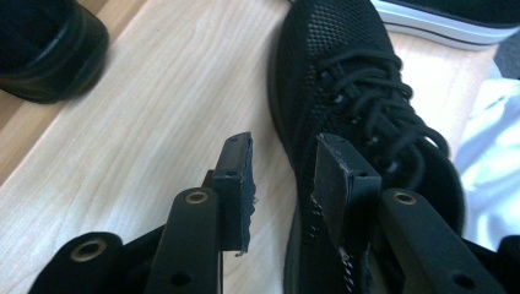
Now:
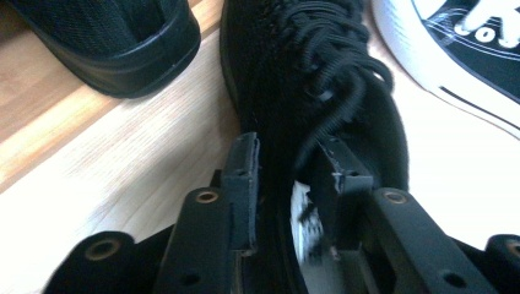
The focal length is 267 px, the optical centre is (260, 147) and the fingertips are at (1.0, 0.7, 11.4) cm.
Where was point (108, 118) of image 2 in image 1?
[56, 123]
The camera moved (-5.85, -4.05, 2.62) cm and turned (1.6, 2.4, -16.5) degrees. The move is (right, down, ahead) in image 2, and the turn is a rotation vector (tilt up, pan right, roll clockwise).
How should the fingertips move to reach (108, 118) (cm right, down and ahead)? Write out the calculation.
Match in image 1: (56, 123)
Lens distortion: small
With the camera's turn undone = (56, 123) rotated by (-1.6, -2.4, 16.5) degrees = (54, 70)
Parallax in x = 54 − 108 = -54 px
Pixels from centre = 54 − 260 = -206 px
Depth = (focal length × move right − pixels from centre × move ahead) / parallax = (267 × (-5.85) − (-206) × 2.62) / (-54) = (-1561.95 − (-539.72)) / (-54) = -1022.23 / (-54) = 18.9 cm
Right of the camera = (x − centre x) × depth / focal length = (108 − 260) × 18.9 / 267 = -10.8 cm
Down from the camera = (y − centre y) × depth / focal length = (118 − 147) × 18.9 / 267 = -2.1 cm
Offset = (right, down, depth) − fingertips = (-10.8, -2.1, 18.9) − (1.0, 0.7, 11.4) = (-11.8, -2.8, 7.5) cm
Is that point where the fingertips would close? no
